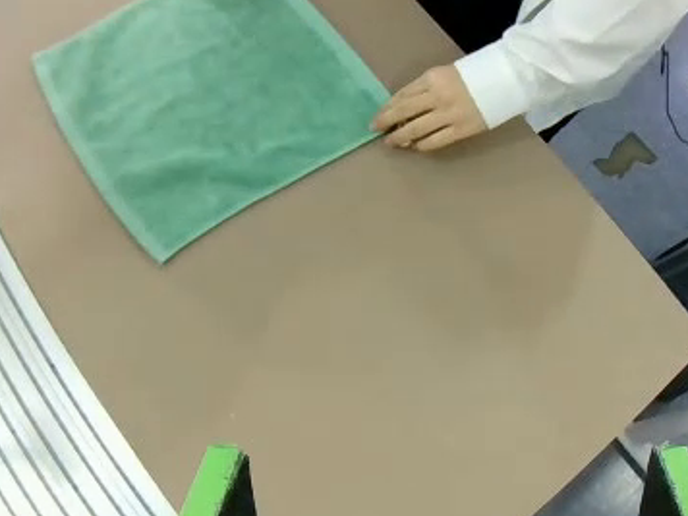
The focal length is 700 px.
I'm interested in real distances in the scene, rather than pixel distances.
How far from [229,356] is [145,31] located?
0.43 meters

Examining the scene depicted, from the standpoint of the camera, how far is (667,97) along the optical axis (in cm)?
201.5

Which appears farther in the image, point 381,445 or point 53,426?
point 53,426

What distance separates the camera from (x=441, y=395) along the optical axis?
71.8 centimetres

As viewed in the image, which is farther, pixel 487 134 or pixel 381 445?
pixel 487 134

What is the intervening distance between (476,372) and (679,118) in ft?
5.40

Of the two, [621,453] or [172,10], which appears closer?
[172,10]

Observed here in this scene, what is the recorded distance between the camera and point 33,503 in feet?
2.50

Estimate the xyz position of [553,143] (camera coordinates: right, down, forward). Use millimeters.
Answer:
(588, -327, 1903)

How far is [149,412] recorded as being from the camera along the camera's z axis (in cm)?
68.3

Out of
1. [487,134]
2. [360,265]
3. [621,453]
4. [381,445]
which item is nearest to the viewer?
[381,445]

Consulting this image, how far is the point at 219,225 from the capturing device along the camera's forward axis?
76.3cm

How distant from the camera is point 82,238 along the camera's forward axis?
74.2 centimetres

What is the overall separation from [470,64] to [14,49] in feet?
1.90

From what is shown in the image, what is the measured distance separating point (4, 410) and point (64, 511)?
0.15 metres

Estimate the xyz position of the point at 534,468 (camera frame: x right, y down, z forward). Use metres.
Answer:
(0.198, 0.223, 0.696)

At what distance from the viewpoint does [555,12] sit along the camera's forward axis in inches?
27.37

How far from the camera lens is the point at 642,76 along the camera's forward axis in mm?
2036

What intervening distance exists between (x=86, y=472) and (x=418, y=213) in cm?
50.4

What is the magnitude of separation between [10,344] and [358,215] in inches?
18.71

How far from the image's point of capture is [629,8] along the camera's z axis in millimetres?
652

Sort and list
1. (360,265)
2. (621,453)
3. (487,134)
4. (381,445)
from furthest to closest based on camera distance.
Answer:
(621,453), (487,134), (360,265), (381,445)

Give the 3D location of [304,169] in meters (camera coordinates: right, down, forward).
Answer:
(-0.046, -0.101, 0.795)
